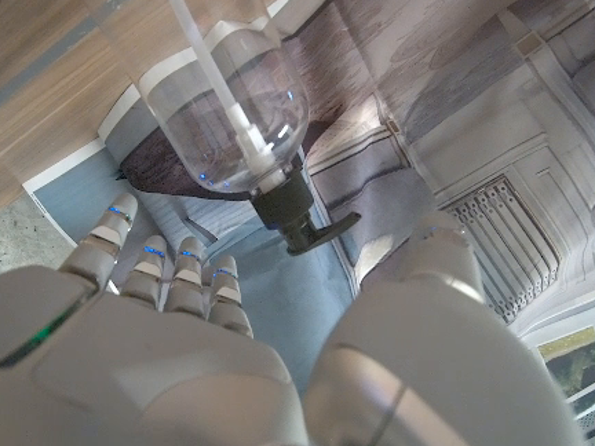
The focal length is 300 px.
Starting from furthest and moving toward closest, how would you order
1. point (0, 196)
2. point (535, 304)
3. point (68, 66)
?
point (535, 304) → point (0, 196) → point (68, 66)

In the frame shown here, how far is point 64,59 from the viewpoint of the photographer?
0.219 metres

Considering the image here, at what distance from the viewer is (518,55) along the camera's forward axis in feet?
1.667

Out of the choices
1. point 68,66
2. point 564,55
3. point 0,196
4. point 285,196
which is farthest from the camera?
point 564,55

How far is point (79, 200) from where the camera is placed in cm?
41.6

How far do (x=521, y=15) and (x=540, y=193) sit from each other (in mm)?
227

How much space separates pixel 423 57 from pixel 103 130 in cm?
49.2

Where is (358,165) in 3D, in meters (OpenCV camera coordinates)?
(0.089, -0.081, 0.512)

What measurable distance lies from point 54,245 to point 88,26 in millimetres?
457

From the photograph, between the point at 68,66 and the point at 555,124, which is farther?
the point at 555,124

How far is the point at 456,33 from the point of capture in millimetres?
524

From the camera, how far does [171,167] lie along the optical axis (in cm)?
39.4

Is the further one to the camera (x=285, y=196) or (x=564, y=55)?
(x=564, y=55)

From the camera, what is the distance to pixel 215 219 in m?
0.428

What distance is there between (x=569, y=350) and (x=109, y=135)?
31.76 inches

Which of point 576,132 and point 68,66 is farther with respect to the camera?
point 576,132

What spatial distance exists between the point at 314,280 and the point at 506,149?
1.058ft

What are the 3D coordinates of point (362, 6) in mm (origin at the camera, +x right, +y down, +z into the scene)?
(90, -297, 501)

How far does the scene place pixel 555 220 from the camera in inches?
20.08

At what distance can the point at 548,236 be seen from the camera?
0.511 m

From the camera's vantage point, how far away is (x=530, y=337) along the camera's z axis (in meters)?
0.596

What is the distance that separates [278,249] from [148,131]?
0.232 metres

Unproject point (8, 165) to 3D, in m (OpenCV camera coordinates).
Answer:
(-0.341, -0.064, 0.304)
